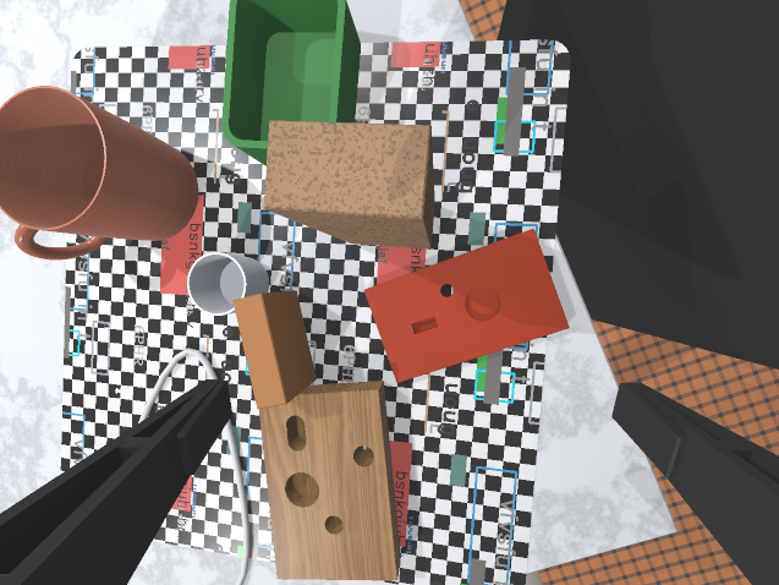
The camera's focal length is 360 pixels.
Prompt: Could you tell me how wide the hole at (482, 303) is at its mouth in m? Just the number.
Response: 0.027

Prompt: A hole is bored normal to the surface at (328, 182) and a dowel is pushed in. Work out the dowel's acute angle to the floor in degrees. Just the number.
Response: 90

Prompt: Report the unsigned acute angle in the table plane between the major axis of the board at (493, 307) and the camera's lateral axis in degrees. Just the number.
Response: 20

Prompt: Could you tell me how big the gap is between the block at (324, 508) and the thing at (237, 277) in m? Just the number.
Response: 0.071

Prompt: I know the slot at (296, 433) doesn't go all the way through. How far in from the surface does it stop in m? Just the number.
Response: 0.021

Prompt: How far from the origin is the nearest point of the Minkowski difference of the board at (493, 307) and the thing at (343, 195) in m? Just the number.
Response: 0.013

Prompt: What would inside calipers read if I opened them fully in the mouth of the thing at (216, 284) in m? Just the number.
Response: 0.046

